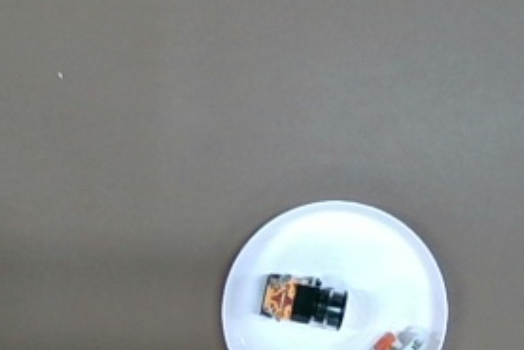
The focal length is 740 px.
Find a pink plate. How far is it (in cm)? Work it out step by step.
Position in the image: (318, 246)
Endpoints: (222, 312), (449, 312)
Span in pixels = 449 - 222 = 227 px
Real span ≈ 18.7 cm
Depth = focal length · real span / span in pixels = 740 · 18.7 / 227 = 61.0 cm
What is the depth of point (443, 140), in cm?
60.3
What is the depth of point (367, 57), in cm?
59.6
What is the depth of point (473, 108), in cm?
59.9
